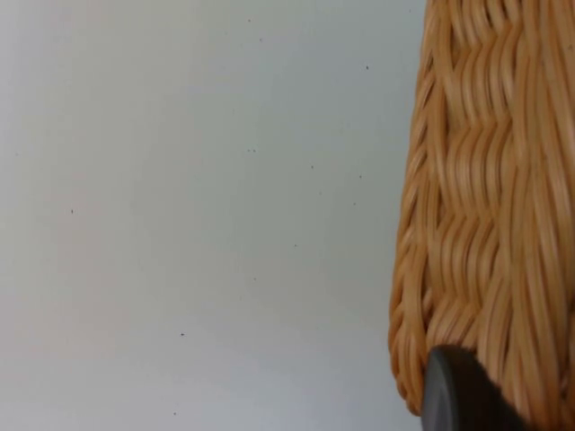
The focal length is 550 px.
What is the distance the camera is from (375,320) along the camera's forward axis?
0.958 feet

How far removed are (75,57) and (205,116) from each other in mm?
59

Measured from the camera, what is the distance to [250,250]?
10.38 inches

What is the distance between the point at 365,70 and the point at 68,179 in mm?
163

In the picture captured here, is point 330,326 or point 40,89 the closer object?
point 40,89

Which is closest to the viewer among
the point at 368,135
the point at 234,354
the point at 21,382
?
the point at 21,382

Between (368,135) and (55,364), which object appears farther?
(368,135)

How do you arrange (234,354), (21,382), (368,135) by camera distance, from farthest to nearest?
1. (368,135)
2. (234,354)
3. (21,382)

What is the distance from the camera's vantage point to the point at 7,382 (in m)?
0.21

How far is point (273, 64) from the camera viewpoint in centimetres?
27.7

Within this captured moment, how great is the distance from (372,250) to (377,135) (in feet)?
0.21

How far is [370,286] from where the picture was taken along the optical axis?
11.49 inches

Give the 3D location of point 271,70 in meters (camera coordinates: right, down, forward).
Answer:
(-0.010, -0.077, 0.276)

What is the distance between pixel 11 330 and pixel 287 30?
18.8 centimetres

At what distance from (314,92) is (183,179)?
8.4 cm

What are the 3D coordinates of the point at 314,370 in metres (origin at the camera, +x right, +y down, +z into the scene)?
(0.011, 0.072, 0.273)

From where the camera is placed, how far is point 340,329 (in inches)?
11.09

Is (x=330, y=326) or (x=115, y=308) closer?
(x=115, y=308)

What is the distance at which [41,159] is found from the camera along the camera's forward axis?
8.94 inches

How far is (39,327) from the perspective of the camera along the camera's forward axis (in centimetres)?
22.2

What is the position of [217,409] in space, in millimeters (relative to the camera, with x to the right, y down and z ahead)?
(-33, 84, 251)

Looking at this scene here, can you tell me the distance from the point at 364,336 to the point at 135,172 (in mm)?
141

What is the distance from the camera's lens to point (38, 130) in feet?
0.75
